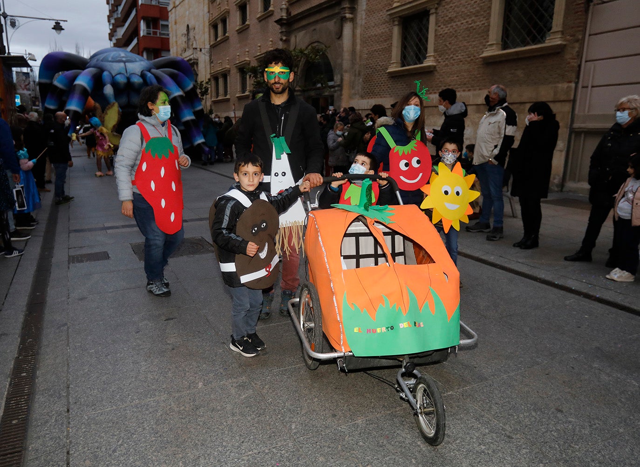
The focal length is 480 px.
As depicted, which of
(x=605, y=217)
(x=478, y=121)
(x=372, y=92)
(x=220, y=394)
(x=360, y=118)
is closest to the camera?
(x=220, y=394)

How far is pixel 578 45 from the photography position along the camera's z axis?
1026 cm

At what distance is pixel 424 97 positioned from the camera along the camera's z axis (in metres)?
4.90

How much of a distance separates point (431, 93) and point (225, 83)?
21299 mm

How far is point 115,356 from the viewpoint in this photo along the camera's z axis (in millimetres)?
3576

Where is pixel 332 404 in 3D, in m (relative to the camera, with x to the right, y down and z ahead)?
(0.08, 1.06, 2.99)

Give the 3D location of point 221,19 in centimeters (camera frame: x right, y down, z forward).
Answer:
(-649, -1416, 3175)

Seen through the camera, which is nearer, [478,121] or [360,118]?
[360,118]

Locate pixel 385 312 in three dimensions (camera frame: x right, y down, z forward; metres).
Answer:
(0.37, 0.44, 2.70)

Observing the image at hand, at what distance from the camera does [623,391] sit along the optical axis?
10.3ft

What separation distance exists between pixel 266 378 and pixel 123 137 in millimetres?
2507

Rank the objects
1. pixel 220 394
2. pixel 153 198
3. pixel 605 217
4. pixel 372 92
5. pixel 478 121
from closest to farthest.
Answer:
pixel 220 394 → pixel 153 198 → pixel 605 217 → pixel 478 121 → pixel 372 92

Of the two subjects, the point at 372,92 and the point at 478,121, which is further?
the point at 372,92

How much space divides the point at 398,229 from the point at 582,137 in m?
9.35

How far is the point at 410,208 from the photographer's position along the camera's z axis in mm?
3354

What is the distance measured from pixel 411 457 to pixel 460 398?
27.8 inches

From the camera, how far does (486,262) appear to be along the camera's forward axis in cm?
609

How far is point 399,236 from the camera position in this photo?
3578mm

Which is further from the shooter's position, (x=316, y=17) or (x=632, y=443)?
(x=316, y=17)

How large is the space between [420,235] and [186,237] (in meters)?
4.91

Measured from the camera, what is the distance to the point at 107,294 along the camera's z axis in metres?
4.87

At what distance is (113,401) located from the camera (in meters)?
2.99

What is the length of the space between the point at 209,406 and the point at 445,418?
4.64 feet
